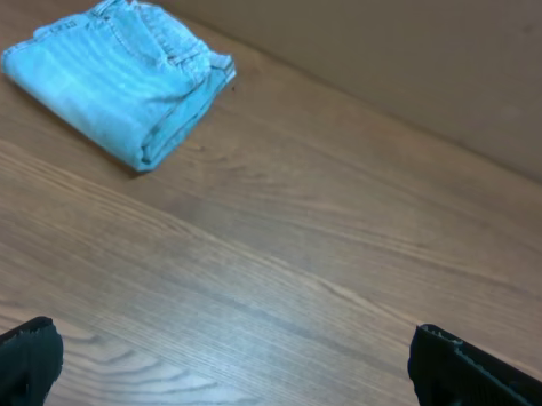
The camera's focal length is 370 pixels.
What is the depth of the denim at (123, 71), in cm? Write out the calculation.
True size ≈ 23.9 cm
Edge pixels: (56, 22), (196, 124)
Apparent size = √((196 - 56)² + (124 - 22)²) = 173 px
Distance = focal length · true size / apparent size = 370 · 23.9 / 173 = 51.1 cm
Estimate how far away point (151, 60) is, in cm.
53.0
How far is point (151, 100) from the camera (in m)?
0.465
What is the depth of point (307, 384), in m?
0.414
